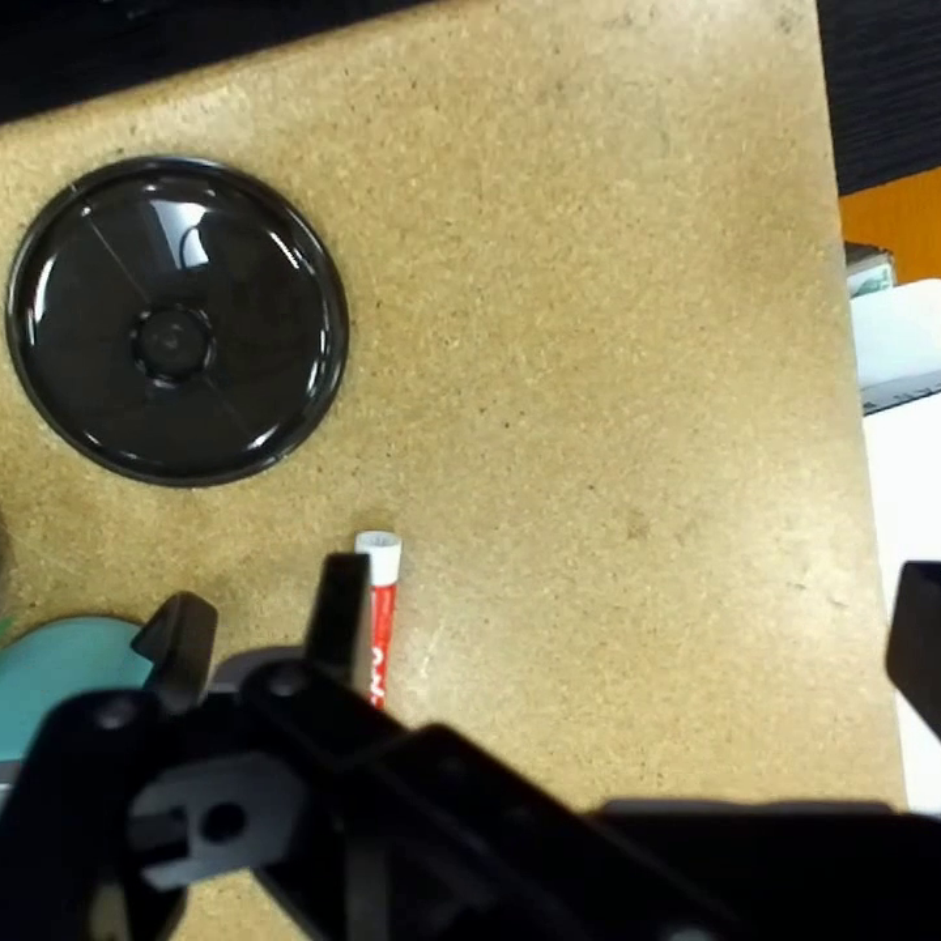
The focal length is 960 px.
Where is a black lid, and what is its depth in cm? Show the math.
Location: (177, 322)
Endpoints: (7, 322), (345, 322)
Span in the image = 345 − 7 = 338 px
True span ≈ 12.0 cm
Distance from the camera = focal length × true span / span in the image = 960 × 12.0 / 338 = 34.1 cm
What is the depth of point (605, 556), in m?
0.415
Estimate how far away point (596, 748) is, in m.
0.449
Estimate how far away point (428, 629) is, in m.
0.417
